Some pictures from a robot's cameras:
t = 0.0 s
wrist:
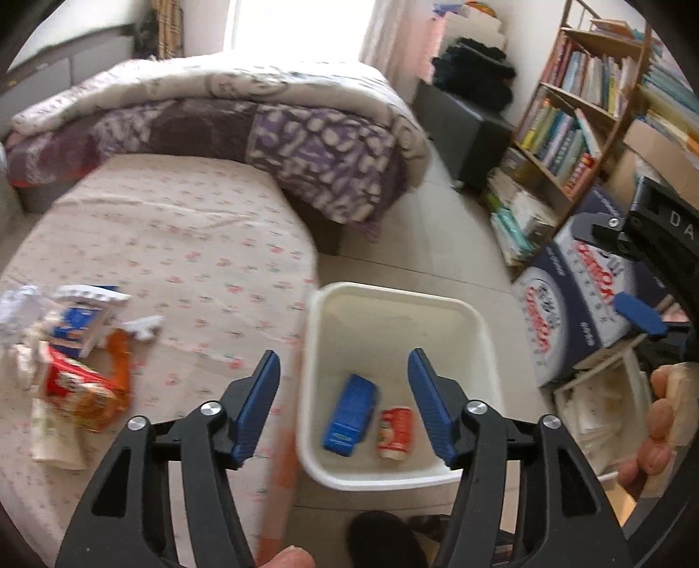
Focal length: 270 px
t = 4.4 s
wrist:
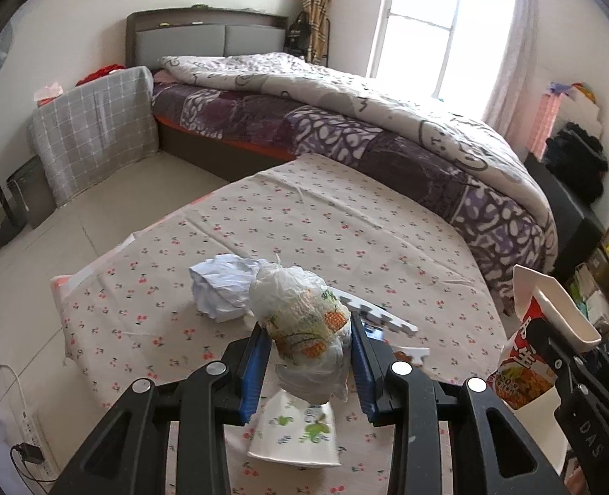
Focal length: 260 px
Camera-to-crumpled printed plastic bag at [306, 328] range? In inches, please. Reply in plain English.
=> 3.7 inches.
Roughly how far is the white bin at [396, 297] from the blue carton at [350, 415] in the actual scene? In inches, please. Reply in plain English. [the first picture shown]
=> It's about 9.6 inches.
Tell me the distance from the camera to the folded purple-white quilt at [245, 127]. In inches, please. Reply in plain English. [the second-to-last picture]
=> Estimated at 17.0 inches.
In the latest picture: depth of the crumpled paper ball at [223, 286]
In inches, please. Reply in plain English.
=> About 10.5 inches from the camera.
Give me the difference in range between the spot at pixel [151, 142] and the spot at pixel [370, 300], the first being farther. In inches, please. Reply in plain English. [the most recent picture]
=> 30.3 inches, approximately.
